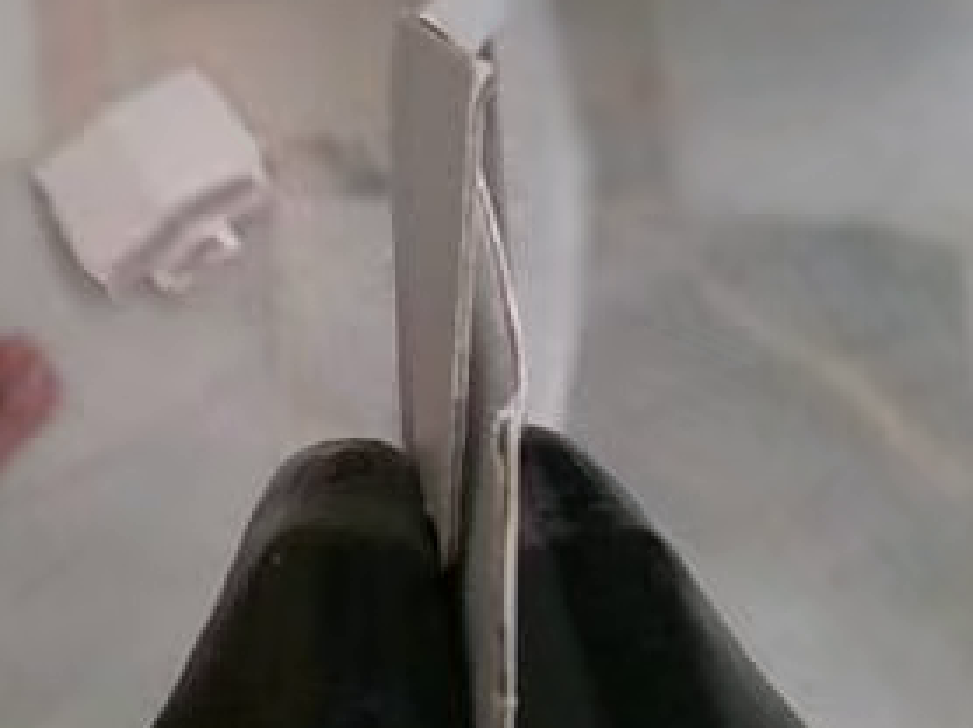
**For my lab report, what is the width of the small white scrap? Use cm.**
10.7 centimeters.

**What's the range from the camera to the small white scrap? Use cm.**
70.1 centimeters.

